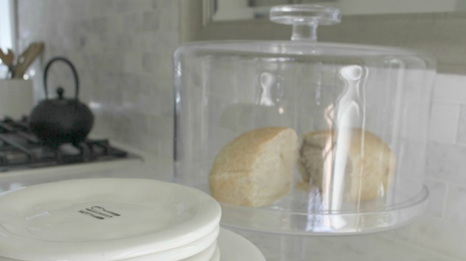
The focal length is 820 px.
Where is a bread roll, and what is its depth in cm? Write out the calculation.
Location: (358, 163)
Edges: (299, 153), (394, 173)
Size in pixels = √((394 − 299)² + (173 − 153)²) = 97 px
Actual size ≈ 11.2 cm
Depth = focal length × actual size ÷ size in pixels = 820 × 11.2 ÷ 97 = 94.7 cm
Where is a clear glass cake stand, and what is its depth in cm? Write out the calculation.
Location: (328, 132)
Edges: (221, 41), (380, 228)
Size in pixels = √((380 − 221)² + (228 − 41)²) = 245 px
Actual size ≈ 29.2 cm
Depth = focal length × actual size ÷ size in pixels = 820 × 29.2 ÷ 245 = 97.7 cm
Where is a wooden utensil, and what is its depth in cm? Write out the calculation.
Location: (27, 58)
Edges: (13, 76), (40, 42)
Size in pixels = √((40 − 13)² + (76 − 42)²) = 43 px
Actual size ≈ 12.1 cm
Depth = focal length × actual size ÷ size in pixels = 820 × 12.1 ÷ 43 = 230.7 cm
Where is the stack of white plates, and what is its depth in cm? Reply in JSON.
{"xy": [92, 256], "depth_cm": 64.9}
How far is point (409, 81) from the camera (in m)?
1.012
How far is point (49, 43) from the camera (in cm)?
233.8
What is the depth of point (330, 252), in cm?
112.8
